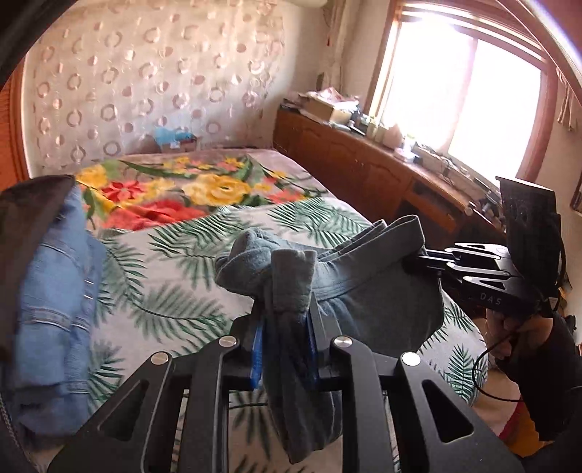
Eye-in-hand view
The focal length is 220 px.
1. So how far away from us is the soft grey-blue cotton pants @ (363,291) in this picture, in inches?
6.0 inches
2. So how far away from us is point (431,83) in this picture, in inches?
43.8 inches
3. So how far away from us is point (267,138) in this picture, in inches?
81.0 inches
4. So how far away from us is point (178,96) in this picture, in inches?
54.5 inches
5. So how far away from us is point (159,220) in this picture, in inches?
27.7 inches
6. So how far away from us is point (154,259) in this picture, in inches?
10.5 inches
